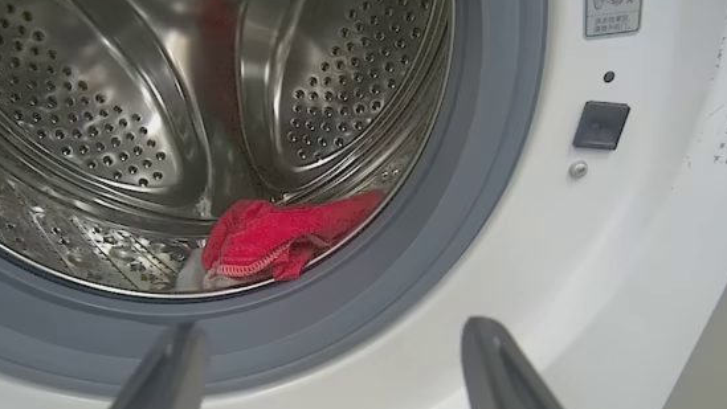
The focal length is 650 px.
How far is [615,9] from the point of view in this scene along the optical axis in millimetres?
271

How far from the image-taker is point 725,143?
29.4 cm

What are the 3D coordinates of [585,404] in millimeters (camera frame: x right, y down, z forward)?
(129, 116, 365)

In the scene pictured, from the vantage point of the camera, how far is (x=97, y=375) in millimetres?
336

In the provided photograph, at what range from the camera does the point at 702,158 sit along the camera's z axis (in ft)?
0.976

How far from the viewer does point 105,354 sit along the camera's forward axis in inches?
13.28

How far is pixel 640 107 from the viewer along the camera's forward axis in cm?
28.9

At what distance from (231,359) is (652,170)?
0.766ft

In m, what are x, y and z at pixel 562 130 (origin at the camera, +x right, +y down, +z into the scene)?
(0.089, -0.032, 0.296)

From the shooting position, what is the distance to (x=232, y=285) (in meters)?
0.377

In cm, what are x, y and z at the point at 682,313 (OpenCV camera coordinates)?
(16.7, 5.7, 33.7)

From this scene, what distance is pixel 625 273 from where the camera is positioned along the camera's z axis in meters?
0.330

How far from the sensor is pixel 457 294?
0.338 meters
